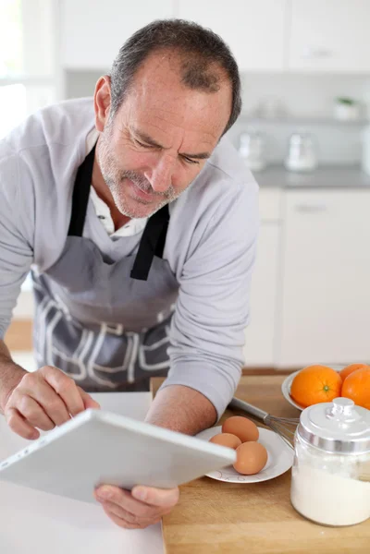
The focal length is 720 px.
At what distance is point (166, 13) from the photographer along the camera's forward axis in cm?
317

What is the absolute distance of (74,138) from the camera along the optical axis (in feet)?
4.82

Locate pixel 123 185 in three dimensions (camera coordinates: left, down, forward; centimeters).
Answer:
(11, -16, 126)

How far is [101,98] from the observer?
4.32ft

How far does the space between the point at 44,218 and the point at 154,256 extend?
231 mm

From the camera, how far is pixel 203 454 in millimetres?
806

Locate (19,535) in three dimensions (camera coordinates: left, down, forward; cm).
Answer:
(23, 35, 98)

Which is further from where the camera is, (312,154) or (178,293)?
(312,154)

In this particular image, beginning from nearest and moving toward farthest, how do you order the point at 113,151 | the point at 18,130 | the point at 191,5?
the point at 113,151, the point at 18,130, the point at 191,5

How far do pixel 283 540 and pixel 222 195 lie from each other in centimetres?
69

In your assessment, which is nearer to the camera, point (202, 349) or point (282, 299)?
point (202, 349)

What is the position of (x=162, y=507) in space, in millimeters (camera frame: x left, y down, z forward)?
(29, 297, 923)

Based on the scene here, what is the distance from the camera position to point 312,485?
3.08ft

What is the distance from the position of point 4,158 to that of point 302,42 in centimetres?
221

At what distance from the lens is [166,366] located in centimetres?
180

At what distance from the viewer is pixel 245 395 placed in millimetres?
1322

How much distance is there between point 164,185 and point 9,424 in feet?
1.49

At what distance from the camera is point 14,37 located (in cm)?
357

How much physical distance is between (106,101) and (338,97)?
2.63m

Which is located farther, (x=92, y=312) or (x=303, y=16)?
(x=303, y=16)

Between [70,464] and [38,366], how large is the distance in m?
1.10

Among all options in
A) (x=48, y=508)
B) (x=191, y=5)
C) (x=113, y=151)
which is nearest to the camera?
(x=48, y=508)

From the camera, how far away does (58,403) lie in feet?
3.41
